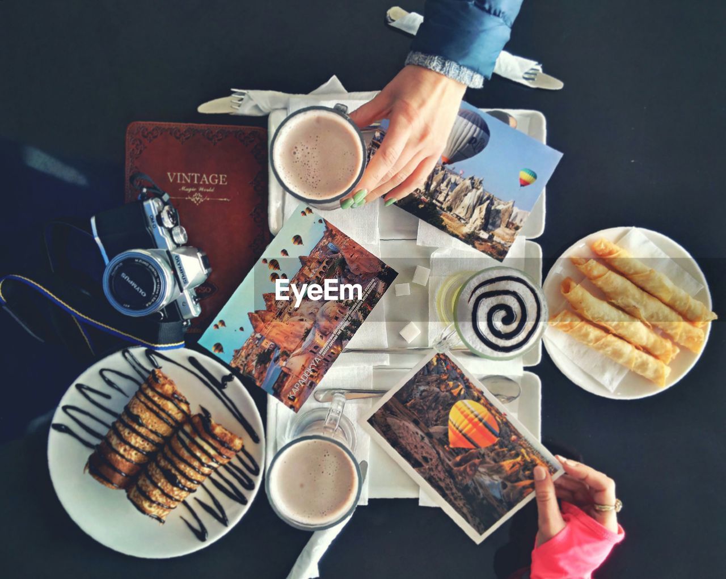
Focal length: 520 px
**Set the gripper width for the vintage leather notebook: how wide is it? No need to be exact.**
13 centimetres

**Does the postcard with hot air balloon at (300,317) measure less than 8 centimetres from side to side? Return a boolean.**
False

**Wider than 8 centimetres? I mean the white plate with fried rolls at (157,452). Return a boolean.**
True

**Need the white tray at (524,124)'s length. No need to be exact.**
24 centimetres

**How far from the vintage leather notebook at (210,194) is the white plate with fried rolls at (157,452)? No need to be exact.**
24 centimetres

